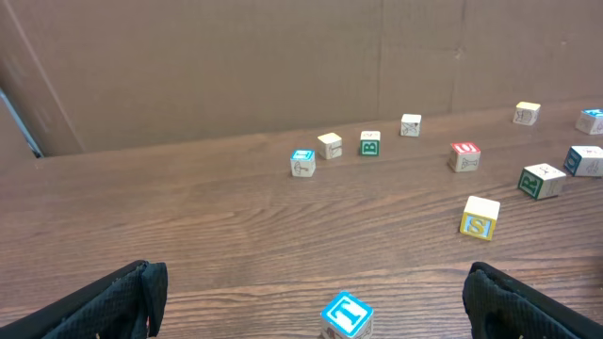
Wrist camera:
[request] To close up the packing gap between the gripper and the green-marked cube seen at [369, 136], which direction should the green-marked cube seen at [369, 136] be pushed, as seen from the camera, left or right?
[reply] left
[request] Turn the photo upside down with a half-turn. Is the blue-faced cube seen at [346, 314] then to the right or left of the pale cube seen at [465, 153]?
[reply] right
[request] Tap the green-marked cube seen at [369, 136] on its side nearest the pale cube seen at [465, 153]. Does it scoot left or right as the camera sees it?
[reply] left
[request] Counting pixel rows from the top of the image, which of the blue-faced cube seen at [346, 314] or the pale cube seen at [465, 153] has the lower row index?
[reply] the pale cube
